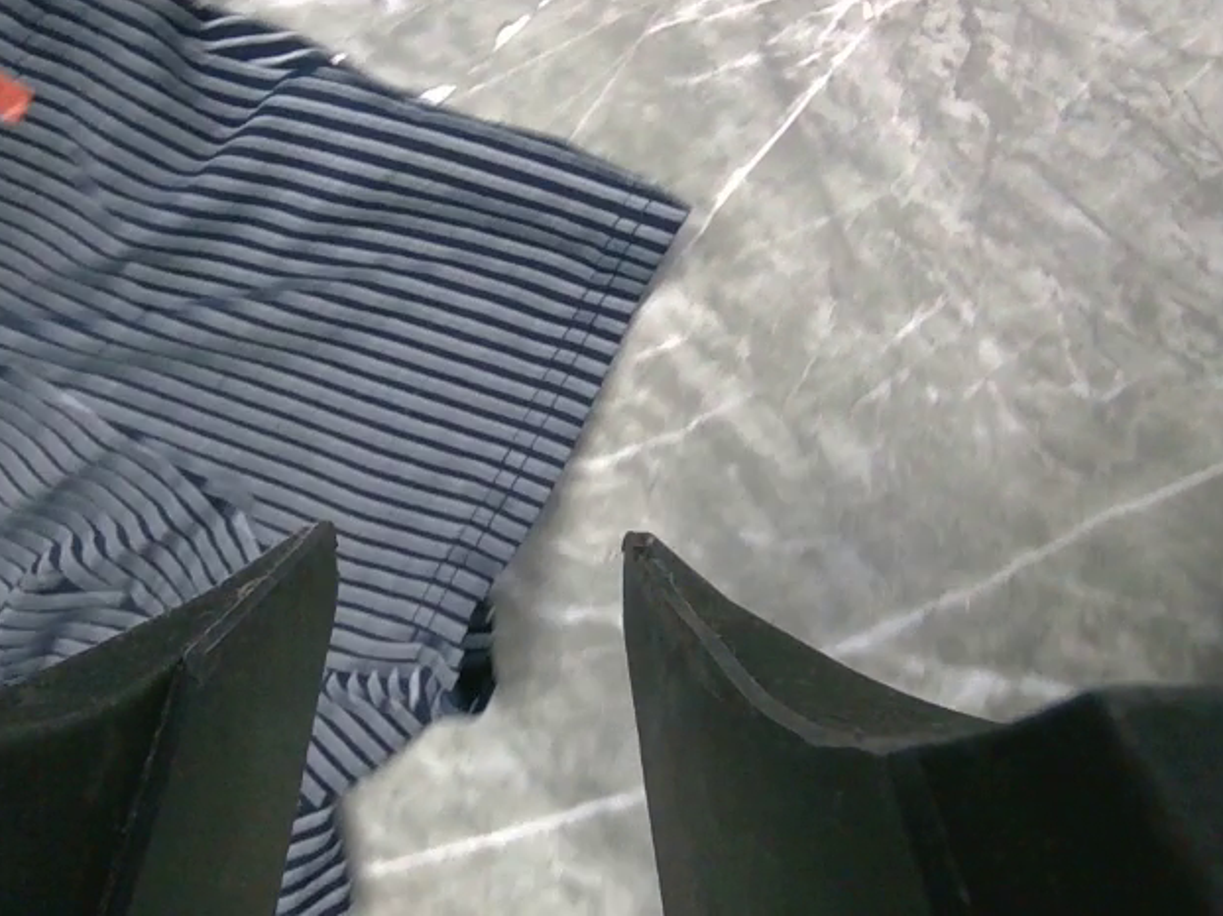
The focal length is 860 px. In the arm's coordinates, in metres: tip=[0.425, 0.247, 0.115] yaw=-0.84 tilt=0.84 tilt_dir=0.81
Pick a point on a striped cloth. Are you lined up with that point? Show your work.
Striped cloth: pixel (229, 301)
Going straight down, the gripper lands at: (522, 490)
Offset right in the image ≈ -0.087 m
Offset up in the image ≈ 0.056 m
Image right, in the arm's axes = (cos(yaw), sin(yaw)) = (cos(-0.84), sin(-0.84)) = (0.667, -0.745)
Image up, in the arm's axes = (-sin(yaw), cos(yaw)) = (0.745, 0.667)
Move = offset right * image right + offset up * image up = -0.087 * (0.667, -0.745) + 0.056 * (0.745, 0.667) = (-0.016, 0.102) m
New position = tip + move = (0.425, 0.247) + (-0.016, 0.102) = (0.409, 0.349) m
Distance to move = sqrt((-0.016)^2 + 0.102^2) = 0.103 m
Lined up (within 0.02 m)? 0.103 >= 0.02, so no
